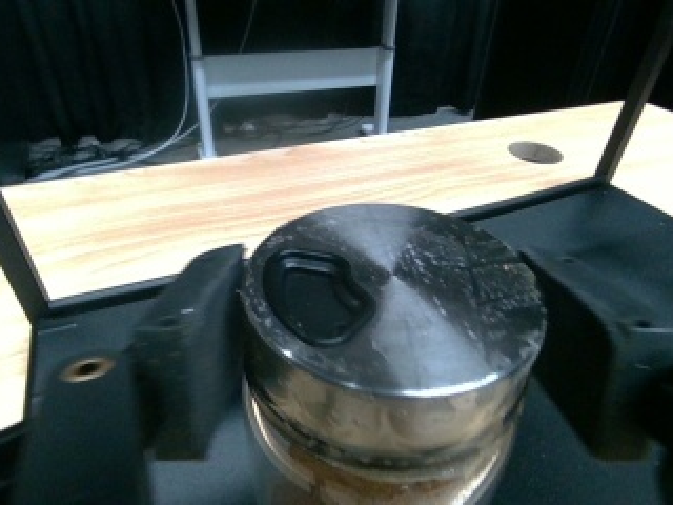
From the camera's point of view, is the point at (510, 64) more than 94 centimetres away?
yes
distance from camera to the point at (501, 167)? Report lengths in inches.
About 13.7 inches from the camera.
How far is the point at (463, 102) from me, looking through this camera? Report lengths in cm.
Somewhere near 233.2 centimetres.
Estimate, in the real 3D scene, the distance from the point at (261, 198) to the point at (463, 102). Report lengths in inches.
It comes to 89.9 inches.
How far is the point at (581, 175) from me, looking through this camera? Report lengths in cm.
It's about 34.7 centimetres away.
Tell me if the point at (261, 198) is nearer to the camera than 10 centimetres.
no
